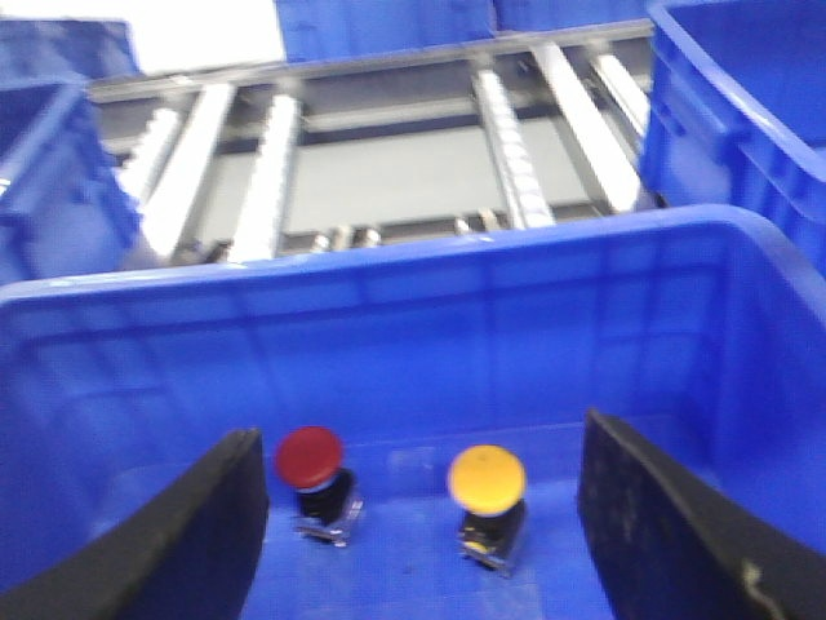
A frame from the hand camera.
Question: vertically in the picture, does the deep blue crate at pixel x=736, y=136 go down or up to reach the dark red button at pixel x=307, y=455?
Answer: down

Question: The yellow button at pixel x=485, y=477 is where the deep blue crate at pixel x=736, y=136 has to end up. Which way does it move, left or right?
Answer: left

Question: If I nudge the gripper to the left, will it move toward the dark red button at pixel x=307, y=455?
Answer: Yep.

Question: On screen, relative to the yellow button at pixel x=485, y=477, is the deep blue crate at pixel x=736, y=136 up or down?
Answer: up

